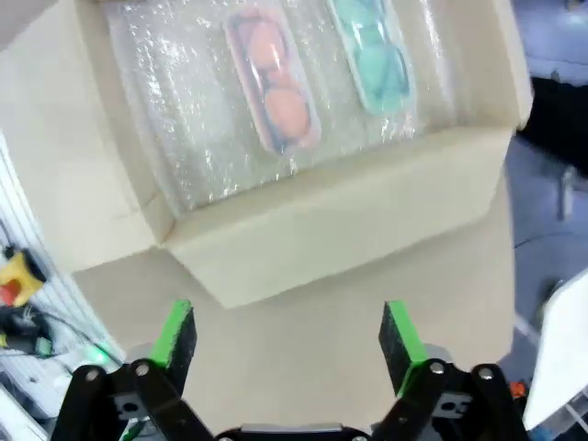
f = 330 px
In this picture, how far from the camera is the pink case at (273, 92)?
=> 32.2 cm
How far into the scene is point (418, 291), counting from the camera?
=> 43.4 cm
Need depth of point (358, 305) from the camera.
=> 42.8 cm
